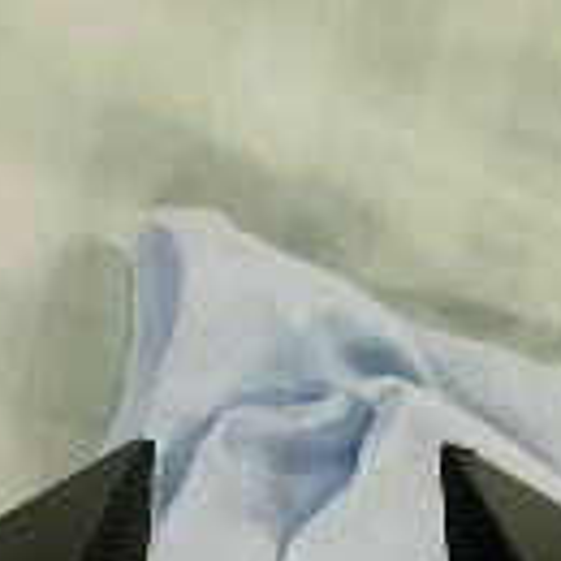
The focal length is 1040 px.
**Question:** Is it the spot at pixel (558, 131) or the spot at pixel (196, 101) that's farther from the camera? Reply in plain English.
**Answer:** Of the spot at pixel (558, 131) and the spot at pixel (196, 101), the more distant from the viewpoint is the spot at pixel (558, 131).

**Question:** Compare the spot at pixel (105, 49) with the spot at pixel (433, 390): which one is closer to the camera? Reply in plain English.
**Answer:** Between the spot at pixel (433, 390) and the spot at pixel (105, 49), the nearer to the camera turns out to be the spot at pixel (105, 49).

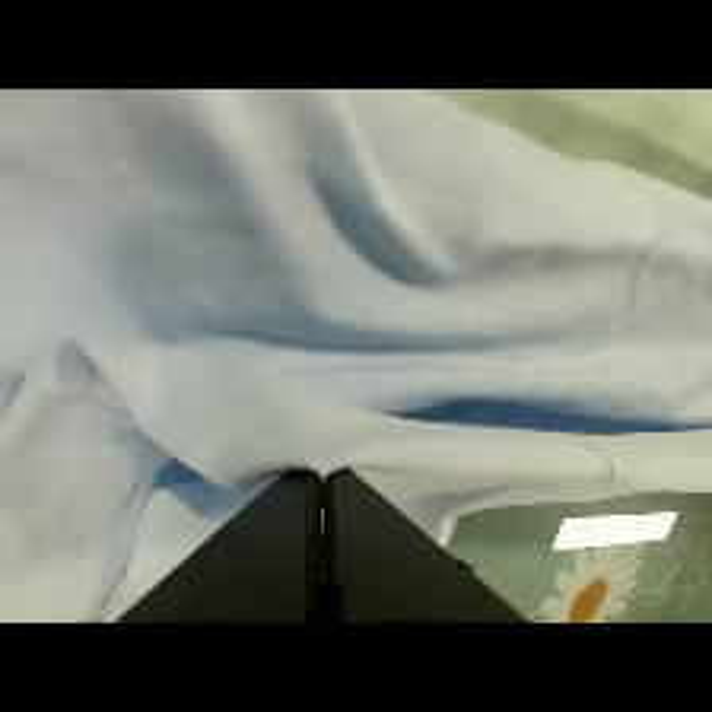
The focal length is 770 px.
**Question:** Compare the spot at pixel (662, 166) with the spot at pixel (516, 144): which one is closer to the camera? Reply in plain English.
**Answer:** Between the spot at pixel (516, 144) and the spot at pixel (662, 166), the nearer to the camera turns out to be the spot at pixel (516, 144).

